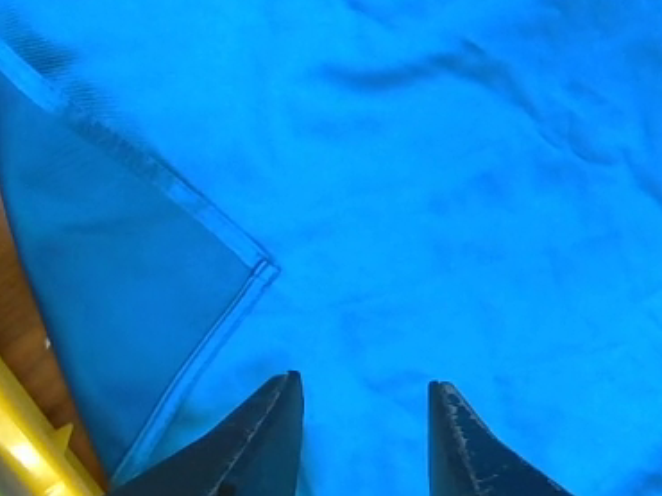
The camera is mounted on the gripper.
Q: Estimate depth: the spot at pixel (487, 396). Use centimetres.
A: About 34.5 centimetres.
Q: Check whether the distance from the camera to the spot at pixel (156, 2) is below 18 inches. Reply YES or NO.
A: YES.
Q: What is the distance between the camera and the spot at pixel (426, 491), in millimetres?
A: About 345 millimetres.
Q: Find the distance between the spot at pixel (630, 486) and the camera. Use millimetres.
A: About 371 millimetres.
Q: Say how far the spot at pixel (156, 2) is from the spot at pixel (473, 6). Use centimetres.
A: About 13.4 centimetres.
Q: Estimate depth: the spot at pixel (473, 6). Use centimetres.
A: About 30.9 centimetres.
